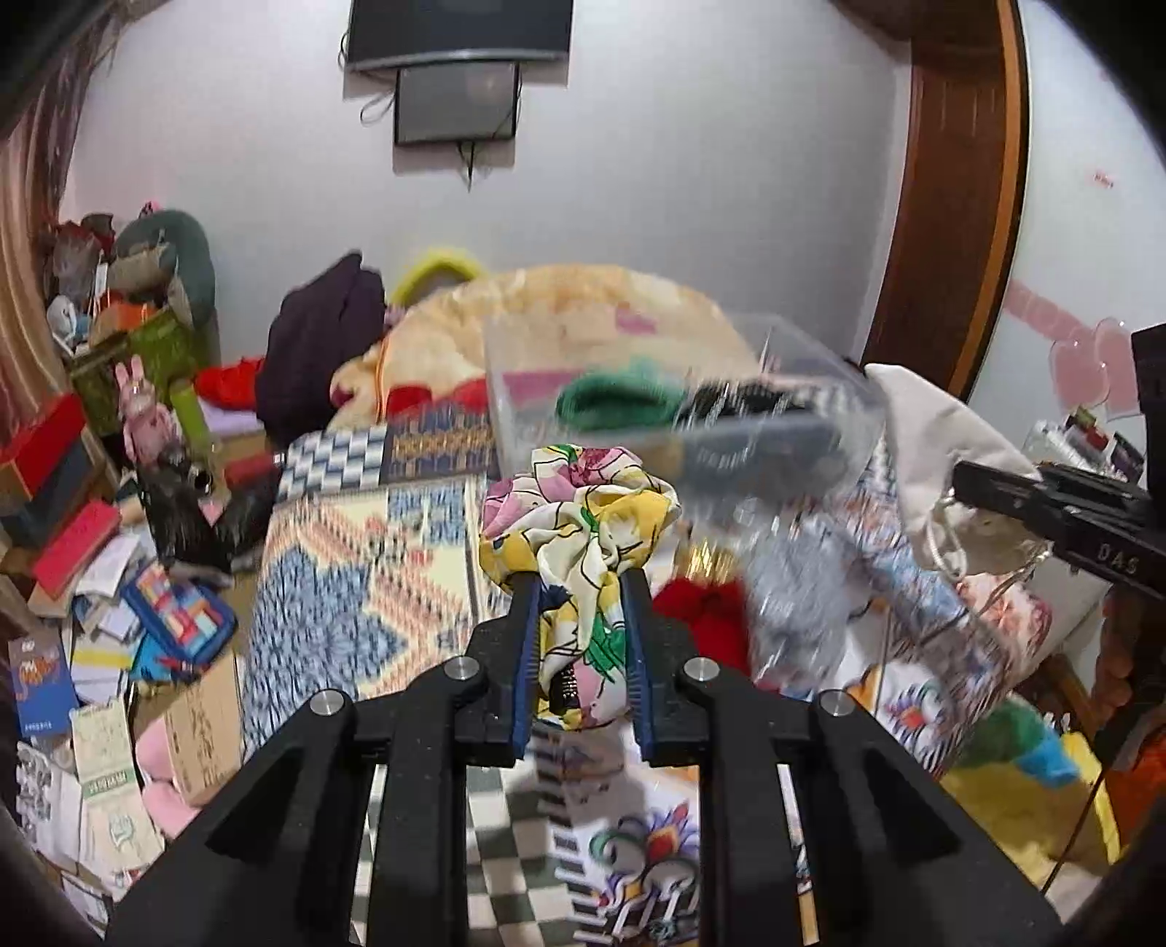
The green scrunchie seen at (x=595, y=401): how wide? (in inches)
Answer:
1.1 inches
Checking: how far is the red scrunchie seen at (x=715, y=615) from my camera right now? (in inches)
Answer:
7.9 inches
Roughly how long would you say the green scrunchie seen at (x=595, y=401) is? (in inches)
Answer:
2.4 inches
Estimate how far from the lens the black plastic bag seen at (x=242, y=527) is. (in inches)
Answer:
20.1 inches
